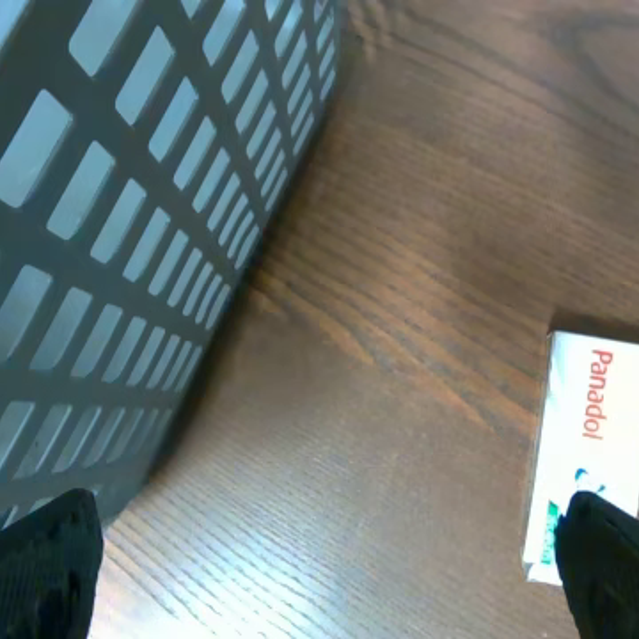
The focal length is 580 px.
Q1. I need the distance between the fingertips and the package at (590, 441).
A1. The gap between the jaw tips and the package at (590, 441) is about 24.5 centimeters.

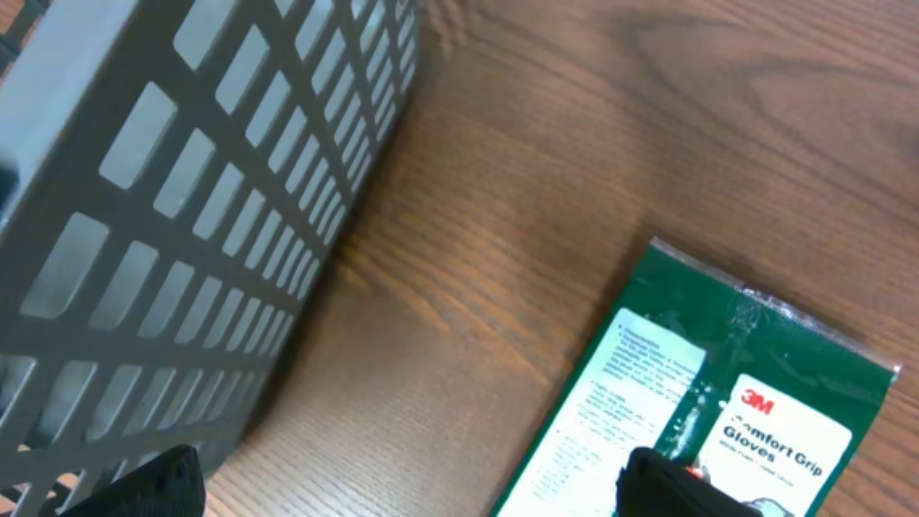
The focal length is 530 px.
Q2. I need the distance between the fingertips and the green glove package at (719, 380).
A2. The gap between the jaw tips and the green glove package at (719, 380) is about 25.1 centimeters.

